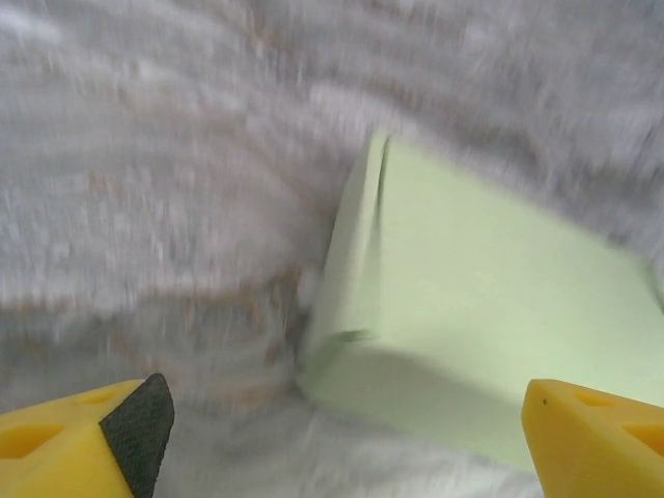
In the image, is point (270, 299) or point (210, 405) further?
point (270, 299)

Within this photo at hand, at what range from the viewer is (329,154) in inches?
8.42

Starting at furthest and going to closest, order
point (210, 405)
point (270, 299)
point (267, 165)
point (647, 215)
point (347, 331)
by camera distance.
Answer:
point (647, 215) > point (267, 165) > point (270, 299) > point (210, 405) > point (347, 331)

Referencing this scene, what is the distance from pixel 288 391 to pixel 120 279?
0.074 meters

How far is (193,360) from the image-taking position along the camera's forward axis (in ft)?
0.470

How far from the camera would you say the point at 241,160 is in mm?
192

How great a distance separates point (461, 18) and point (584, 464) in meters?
0.367

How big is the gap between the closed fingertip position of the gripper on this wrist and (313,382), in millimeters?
37

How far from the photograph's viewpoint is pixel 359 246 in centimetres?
12.6

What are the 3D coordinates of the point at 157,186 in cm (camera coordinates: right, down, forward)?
(-7.5, -2.7, 17.0)

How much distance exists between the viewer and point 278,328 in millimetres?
160

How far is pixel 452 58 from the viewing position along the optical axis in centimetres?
30.7

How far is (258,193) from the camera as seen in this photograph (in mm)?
186

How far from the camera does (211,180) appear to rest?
0.181 metres

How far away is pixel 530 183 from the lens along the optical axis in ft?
0.872

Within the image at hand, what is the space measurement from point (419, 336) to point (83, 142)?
155 mm

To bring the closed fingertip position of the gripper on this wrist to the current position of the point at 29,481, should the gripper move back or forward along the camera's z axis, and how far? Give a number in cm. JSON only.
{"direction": "back", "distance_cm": 3.8}

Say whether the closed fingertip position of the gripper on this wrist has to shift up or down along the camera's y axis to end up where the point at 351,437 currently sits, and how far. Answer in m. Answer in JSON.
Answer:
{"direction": "down", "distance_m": 0.034}

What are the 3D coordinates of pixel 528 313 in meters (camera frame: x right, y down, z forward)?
(0.065, 0.022, 0.137)

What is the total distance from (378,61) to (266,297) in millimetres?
187

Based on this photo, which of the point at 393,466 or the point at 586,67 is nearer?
the point at 393,466

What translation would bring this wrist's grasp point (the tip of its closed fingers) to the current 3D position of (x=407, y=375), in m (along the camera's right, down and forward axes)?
(0.018, 0.000, 0.021)

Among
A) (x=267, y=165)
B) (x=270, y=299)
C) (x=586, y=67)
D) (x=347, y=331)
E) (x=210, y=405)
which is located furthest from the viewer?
(x=586, y=67)

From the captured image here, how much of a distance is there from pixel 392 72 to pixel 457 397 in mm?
221

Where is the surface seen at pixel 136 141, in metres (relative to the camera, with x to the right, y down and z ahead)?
(-0.087, -0.047, 0.176)

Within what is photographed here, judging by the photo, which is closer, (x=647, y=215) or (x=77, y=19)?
(x=77, y=19)

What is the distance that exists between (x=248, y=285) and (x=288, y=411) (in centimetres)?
5.0
